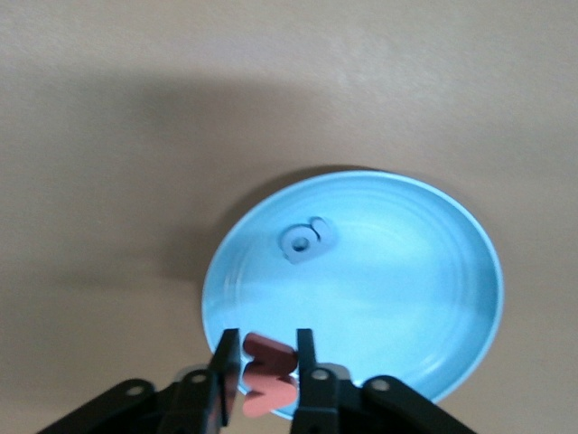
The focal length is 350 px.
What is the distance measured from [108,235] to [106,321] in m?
0.07

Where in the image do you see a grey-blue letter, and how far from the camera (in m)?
(306, 240), 0.228 m

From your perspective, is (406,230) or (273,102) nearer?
(273,102)

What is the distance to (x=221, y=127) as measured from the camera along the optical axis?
212mm

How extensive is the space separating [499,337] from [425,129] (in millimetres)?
169

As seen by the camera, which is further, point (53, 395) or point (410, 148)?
point (53, 395)

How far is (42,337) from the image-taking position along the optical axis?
0.26m

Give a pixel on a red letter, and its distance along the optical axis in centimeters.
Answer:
(268, 372), 14.5 centimeters

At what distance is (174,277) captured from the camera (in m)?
0.25

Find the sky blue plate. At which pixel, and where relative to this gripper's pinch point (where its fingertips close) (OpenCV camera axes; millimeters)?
(406,272), offset (90, -23, 76)

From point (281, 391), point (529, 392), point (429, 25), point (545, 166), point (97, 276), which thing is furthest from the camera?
point (529, 392)

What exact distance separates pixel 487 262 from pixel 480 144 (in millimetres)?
74

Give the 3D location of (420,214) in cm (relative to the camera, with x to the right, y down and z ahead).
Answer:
(8.2, -0.2, 22.1)

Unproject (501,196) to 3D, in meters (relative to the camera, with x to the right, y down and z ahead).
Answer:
(0.137, -0.014, 0.225)

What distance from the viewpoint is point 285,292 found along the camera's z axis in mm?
244

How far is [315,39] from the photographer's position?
19.6 centimetres

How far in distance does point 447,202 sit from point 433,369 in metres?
0.13

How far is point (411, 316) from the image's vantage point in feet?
0.82

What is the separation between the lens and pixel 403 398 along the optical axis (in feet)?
0.34

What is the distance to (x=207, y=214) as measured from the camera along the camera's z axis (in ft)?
0.76
